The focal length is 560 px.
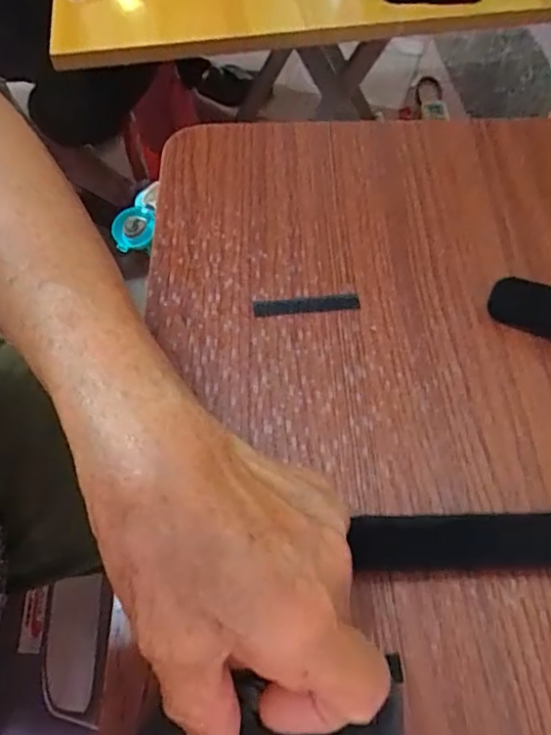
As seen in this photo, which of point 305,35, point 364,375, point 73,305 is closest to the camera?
point 73,305

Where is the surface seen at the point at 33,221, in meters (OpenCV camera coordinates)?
(-0.088, -0.053, 0.203)

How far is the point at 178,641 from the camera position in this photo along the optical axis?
0.521 ft

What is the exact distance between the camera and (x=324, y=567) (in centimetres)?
16.3

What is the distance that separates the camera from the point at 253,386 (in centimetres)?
27.0

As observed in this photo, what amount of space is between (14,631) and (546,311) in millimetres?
503

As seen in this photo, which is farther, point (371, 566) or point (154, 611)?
point (371, 566)

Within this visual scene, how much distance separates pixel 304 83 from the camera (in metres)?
1.241

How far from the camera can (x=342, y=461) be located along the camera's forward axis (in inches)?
9.81

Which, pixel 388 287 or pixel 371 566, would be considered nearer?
pixel 371 566

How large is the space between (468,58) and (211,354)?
4.739 feet

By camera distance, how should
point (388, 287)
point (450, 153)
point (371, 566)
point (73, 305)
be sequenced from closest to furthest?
point (73, 305)
point (371, 566)
point (388, 287)
point (450, 153)

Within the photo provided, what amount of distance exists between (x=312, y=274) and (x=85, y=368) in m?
0.160

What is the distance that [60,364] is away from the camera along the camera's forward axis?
0.174 metres

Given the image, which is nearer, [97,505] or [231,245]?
[97,505]

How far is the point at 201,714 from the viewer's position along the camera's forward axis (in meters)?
0.172

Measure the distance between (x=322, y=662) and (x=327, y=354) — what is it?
15.2 cm

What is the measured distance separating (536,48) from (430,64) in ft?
0.944

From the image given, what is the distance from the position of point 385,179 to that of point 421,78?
135.1 centimetres

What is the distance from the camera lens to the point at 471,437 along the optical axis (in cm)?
25.7

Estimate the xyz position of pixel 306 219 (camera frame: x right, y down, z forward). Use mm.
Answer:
(17, -83, 313)

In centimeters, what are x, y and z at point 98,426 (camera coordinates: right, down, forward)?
(-5.2, 1.7, 16.5)

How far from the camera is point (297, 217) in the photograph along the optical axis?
31.4cm
